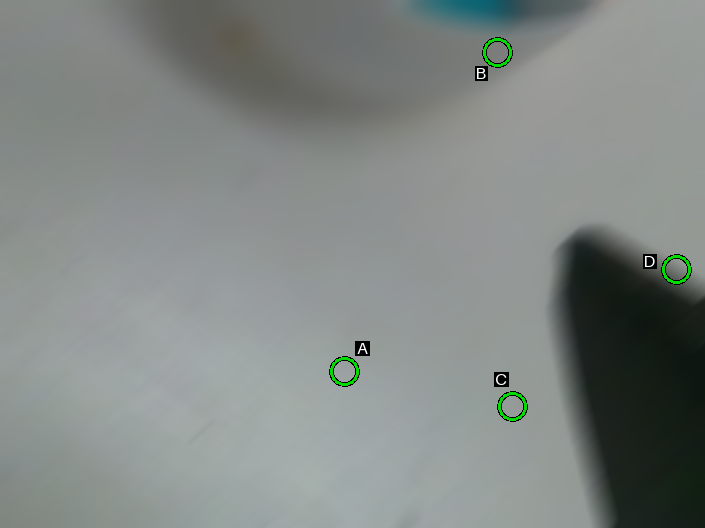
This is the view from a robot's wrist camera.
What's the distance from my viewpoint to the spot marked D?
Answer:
Maybe 41.6 centimetres.
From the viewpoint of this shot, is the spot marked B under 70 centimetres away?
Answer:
yes
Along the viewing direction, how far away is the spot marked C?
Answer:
38.0 centimetres.
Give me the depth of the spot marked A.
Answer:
Roughly 36.0 centimetres.
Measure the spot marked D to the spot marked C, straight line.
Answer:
Close to 9.0 centimetres.
